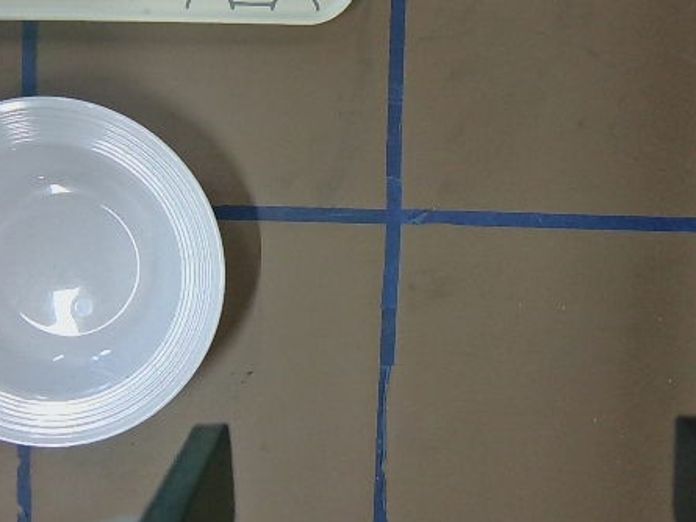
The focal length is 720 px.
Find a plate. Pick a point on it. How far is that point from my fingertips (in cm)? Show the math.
Where the fingertips would meet: at (449, 441), depth ≈ 16.0 cm
Plate: at (52, 271), depth ≈ 48.3 cm
Forward = object depth - fingertip depth = 48.3 - 16.0 = 32.3 cm
Right of the fingertips ≈ -24.4 cm
Down from the fingertips ≈ 0.8 cm
Straight-line distance = √(forward² + right² + down²) = √(32.3² + (-24.4)² + 0.8²) = 40.5 cm
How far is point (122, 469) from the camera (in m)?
0.497
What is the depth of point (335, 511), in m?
0.502
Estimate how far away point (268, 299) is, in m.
0.494
